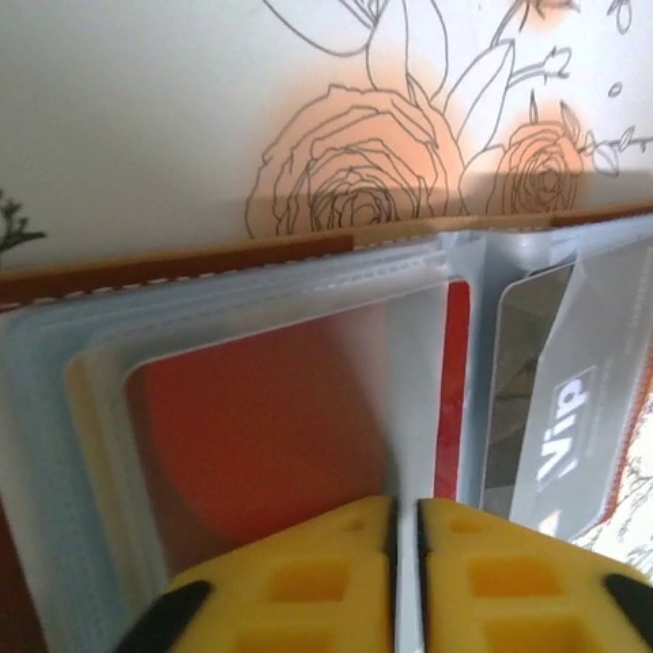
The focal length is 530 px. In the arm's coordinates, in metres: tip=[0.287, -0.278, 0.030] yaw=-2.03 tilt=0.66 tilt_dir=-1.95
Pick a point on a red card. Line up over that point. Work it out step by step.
Red card: at (259, 423)
Where the gripper would land: (360, 477)
Gap right in the picture ≈ -0.024 m
Gap up in the picture ≈ 0.030 m
Picture right, in the arm's axes = (cos(yaw), sin(yaw)) = (cos(-2.03), sin(-2.03)) = (-0.443, -0.896)
Picture up, in the arm's axes = (-sin(yaw), cos(yaw)) = (0.896, -0.443)
Move = gap right × picture right + gap up × picture up = -0.024 × (-0.443, -0.896) + 0.030 × (0.896, -0.443) = (0.038, 0.008) m
Target = tip + move = (0.287, -0.278) + (0.038, 0.008) = (0.325, -0.270) m
Distance to move = √(0.038² + 0.008²) = 0.039 m
Lined up to begin with (within 0.02 m)? 0.039 ≥ 0.02, so no
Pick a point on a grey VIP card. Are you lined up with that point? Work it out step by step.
Grey VIP card: at (570, 410)
Where the gripper would land: (360, 477)
Gap right in the picture ≈ 0.047 m
Gap up in the picture ≈ 0.004 m
Picture right, in the arm's axes = (cos(yaw), sin(yaw)) = (cos(-2.03), sin(-2.03)) = (-0.443, -0.896)
Picture up, in the arm's axes = (-sin(yaw), cos(yaw)) = (0.896, -0.443)
Move = gap right × picture right + gap up × picture up = 0.047 × (-0.443, -0.896) + 0.004 × (0.896, -0.443) = (-0.017, -0.044) m
Target = tip + move = (0.287, -0.278) + (-0.017, -0.044) = (0.270, -0.322) m
Distance to move = √((-0.017)² + (-0.044)²) = 0.047 m
Lined up (within 0.02 m)? 0.047 ≥ 0.02, so no
